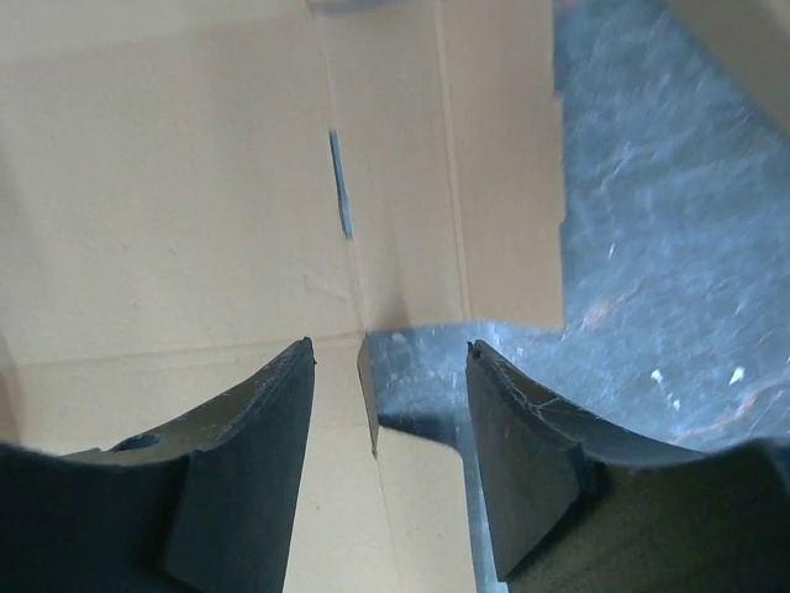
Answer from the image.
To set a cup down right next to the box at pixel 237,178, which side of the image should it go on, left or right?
left

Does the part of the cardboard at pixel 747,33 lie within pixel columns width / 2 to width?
yes

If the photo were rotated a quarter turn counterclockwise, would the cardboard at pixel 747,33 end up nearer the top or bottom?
top

